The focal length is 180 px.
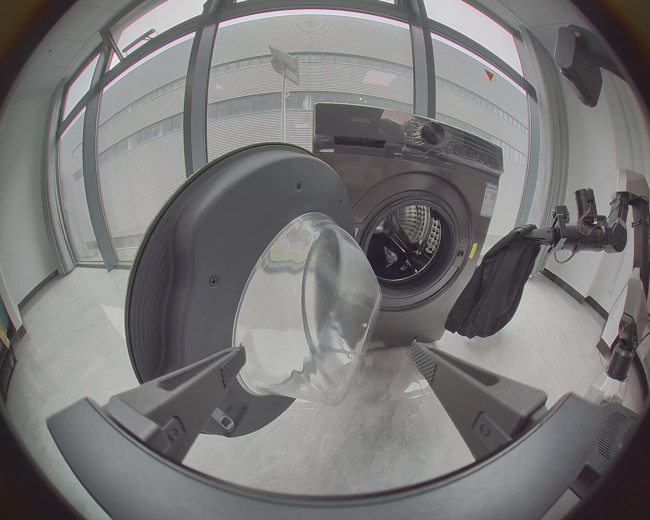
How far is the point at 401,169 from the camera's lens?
0.379 metres

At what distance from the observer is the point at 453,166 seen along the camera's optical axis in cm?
36.6

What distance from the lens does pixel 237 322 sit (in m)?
0.141

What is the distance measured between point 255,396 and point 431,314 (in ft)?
2.160

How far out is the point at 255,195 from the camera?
5.15 inches

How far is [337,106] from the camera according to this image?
315 mm

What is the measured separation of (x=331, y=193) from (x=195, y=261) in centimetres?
20.9

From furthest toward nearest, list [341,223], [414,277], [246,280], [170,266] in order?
[414,277], [341,223], [246,280], [170,266]

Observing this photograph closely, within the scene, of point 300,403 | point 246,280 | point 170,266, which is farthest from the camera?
point 300,403

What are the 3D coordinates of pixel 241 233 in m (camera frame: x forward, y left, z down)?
(0.127, 0.064, -0.020)

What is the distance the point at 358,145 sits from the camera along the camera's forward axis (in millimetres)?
355

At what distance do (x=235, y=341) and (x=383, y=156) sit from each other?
1.466 feet

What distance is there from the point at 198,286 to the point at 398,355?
2.567 feet

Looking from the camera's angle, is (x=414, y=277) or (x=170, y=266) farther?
(x=414, y=277)

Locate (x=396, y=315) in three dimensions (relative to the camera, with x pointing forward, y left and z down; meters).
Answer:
(0.598, -0.263, 0.207)

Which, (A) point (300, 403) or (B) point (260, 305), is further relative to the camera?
(A) point (300, 403)

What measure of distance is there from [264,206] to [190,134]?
48.97 inches

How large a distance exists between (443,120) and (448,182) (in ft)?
3.073

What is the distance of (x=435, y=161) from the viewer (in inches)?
14.33

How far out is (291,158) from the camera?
158 mm

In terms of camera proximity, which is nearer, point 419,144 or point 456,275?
point 419,144

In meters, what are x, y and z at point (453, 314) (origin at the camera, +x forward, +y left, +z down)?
(0.389, -0.340, 0.147)

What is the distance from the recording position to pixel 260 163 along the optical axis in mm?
131
